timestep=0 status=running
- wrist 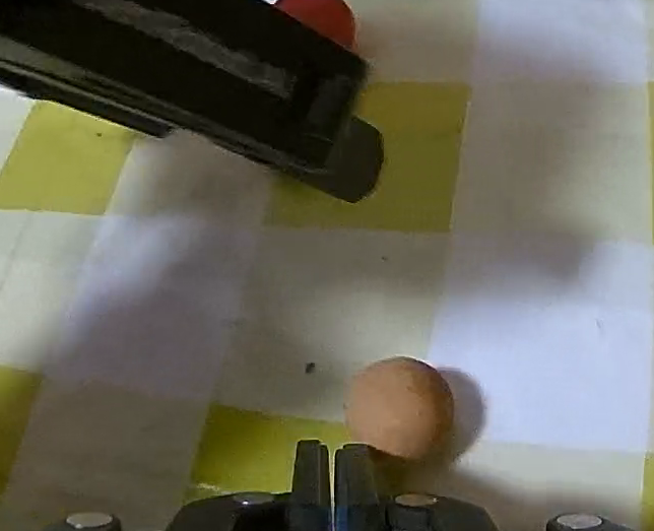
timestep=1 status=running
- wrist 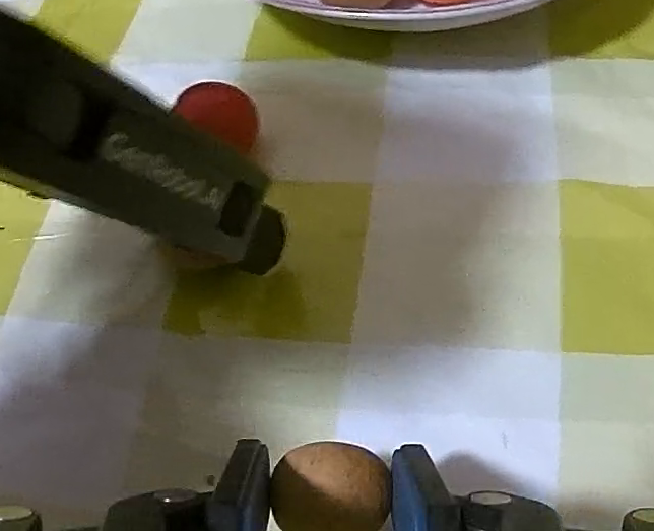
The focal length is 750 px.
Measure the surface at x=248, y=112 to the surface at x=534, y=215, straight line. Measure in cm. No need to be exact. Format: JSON {"estimate_cm": 10}
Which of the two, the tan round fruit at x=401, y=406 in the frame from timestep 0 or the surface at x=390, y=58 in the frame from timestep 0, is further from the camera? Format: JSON {"estimate": "surface at x=390, y=58 in the frame from timestep 0"}
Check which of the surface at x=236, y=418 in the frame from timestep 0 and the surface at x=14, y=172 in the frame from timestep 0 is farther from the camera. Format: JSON {"estimate": "surface at x=14, y=172 in the frame from timestep 0"}
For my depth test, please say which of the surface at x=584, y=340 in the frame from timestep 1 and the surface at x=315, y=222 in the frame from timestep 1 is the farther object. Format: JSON {"estimate": "surface at x=315, y=222 in the frame from timestep 1"}
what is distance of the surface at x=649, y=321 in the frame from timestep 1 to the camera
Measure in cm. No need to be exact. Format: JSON {"estimate_cm": 19}
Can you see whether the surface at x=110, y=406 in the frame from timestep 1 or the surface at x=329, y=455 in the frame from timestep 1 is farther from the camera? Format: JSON {"estimate": "surface at x=110, y=406 in the frame from timestep 1"}
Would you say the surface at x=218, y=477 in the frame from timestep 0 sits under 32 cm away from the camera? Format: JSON {"estimate": true}
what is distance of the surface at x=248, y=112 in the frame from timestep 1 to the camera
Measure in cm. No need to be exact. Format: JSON {"estimate_cm": 24}
